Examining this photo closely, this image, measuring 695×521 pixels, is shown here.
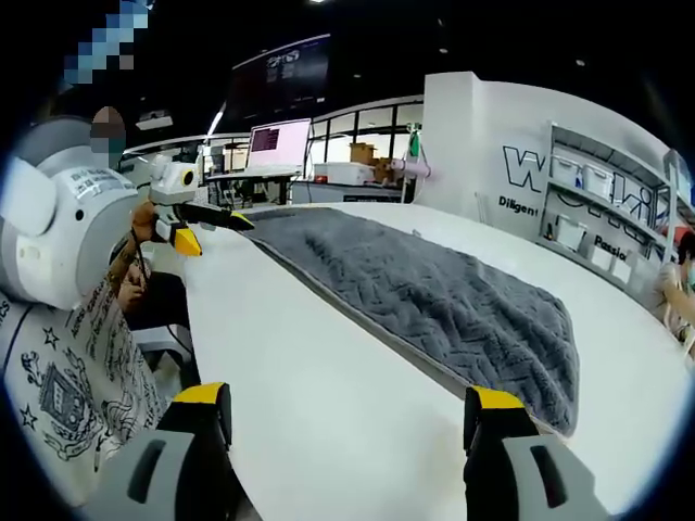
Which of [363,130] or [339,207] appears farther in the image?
[363,130]

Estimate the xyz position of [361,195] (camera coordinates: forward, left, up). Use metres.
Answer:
(2.560, -0.155, 0.967)

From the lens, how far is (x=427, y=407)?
0.133m

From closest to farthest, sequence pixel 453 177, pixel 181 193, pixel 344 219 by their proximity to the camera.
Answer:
pixel 181 193, pixel 344 219, pixel 453 177

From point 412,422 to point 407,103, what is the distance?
15.893ft

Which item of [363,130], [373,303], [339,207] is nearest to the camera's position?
[373,303]

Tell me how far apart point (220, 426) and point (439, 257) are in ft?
1.316

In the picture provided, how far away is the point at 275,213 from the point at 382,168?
2880 mm

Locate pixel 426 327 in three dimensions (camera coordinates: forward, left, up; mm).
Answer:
(200, -72, -45)

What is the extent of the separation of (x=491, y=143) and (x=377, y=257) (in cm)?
308.8

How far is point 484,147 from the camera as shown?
7.310ft

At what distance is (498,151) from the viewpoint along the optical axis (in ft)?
7.012

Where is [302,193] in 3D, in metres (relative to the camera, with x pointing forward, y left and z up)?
(2.790, 0.588, 1.098)

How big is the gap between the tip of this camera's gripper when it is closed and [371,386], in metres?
0.031

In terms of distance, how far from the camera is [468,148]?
2327 millimetres

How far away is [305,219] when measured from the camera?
527mm

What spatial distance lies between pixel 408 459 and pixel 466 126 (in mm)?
3344

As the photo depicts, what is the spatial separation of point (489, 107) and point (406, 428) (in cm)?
353.3

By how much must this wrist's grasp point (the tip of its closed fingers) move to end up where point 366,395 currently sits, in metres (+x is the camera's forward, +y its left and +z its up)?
(0.015, -0.001, -0.025)

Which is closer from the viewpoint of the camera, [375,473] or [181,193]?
[375,473]

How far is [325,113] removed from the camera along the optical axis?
471.0 centimetres

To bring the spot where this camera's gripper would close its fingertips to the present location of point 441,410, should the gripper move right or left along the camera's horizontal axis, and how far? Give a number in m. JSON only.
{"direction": "right", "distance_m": 0.053}

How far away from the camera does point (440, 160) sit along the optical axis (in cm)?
264.1

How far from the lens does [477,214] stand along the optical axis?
99.90 inches

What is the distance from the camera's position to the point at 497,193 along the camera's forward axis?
2.346 metres

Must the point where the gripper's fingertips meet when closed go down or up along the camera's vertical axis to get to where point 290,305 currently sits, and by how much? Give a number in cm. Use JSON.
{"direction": "up", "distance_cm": 2.7}

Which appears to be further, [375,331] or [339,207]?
[339,207]
